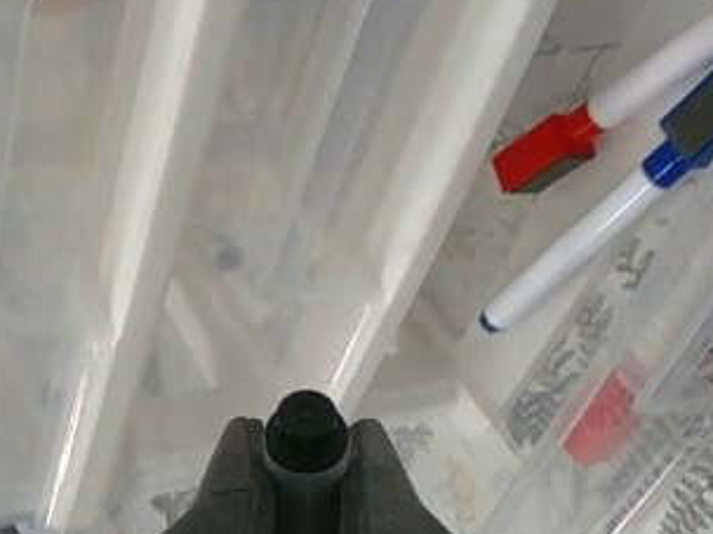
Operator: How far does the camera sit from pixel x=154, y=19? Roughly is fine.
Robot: 16cm
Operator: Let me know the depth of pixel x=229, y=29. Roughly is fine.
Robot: 16cm
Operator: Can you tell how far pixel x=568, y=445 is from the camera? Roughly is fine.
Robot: 29cm
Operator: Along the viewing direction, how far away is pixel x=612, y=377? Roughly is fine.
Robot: 27cm
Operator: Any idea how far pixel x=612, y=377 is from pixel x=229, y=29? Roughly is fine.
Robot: 15cm
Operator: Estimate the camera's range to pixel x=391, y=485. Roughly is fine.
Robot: 11cm
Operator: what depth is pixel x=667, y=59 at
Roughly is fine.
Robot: 24cm
